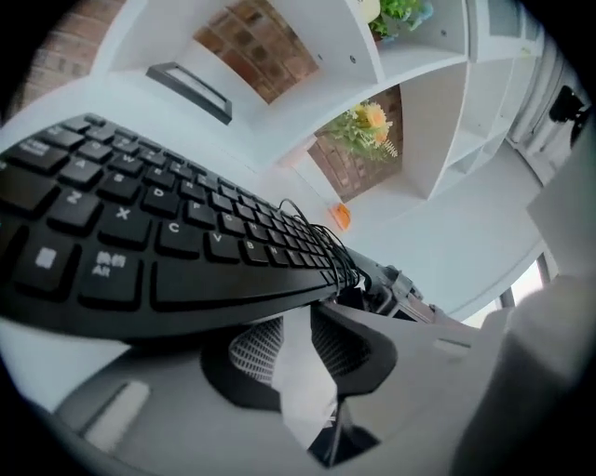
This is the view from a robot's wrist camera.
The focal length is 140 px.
- Can you tell how far the surface at 201,141 is from the camera (millimetres)?
- 132 millimetres.
- How far off is the surface at 427,241 from whoever took this picture (millimetres)?
- 578 millimetres.
- is the surface at 377,117 nearer to camera compared to the surface at 344,217
- Yes.
